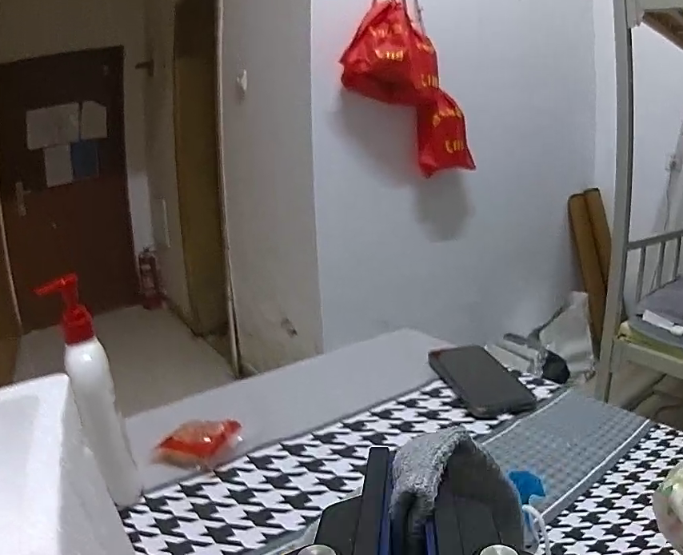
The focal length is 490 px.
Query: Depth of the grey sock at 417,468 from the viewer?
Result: about 9.6 cm
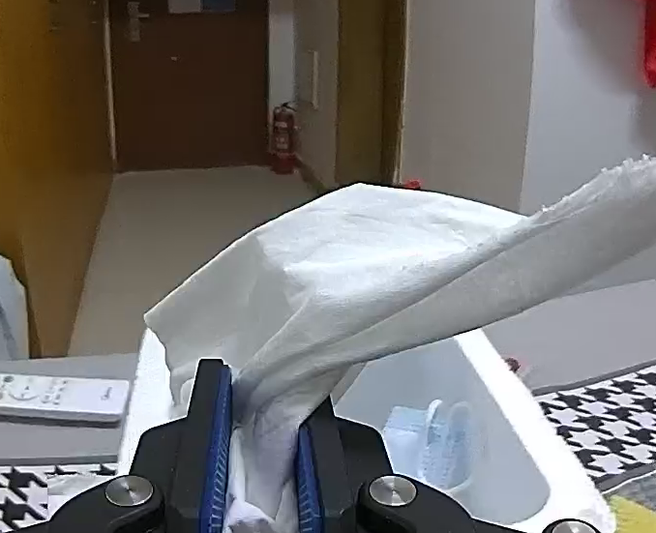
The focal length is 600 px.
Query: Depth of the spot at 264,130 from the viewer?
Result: about 389.2 cm
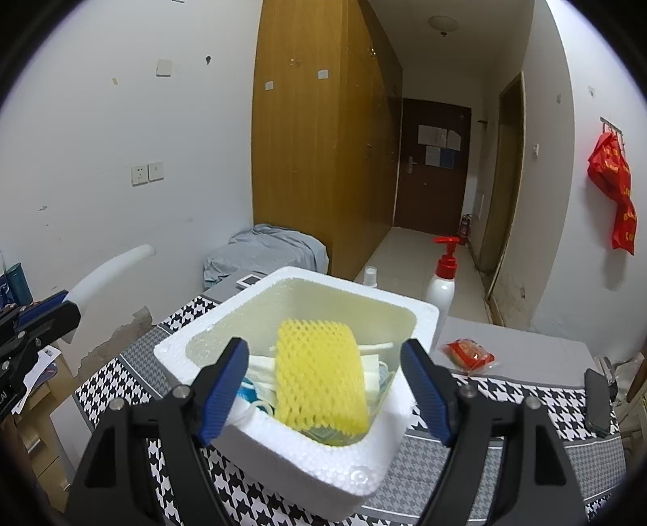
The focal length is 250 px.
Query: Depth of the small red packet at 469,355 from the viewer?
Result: about 33.1 cm
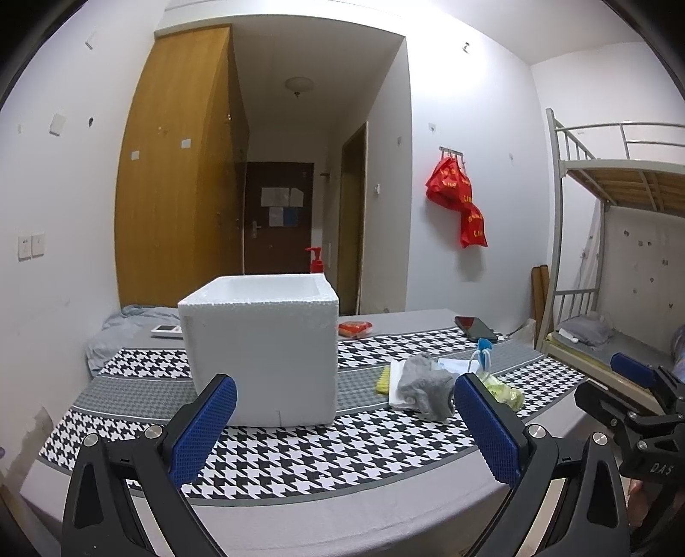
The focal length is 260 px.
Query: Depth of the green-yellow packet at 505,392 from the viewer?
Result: about 30.5 cm
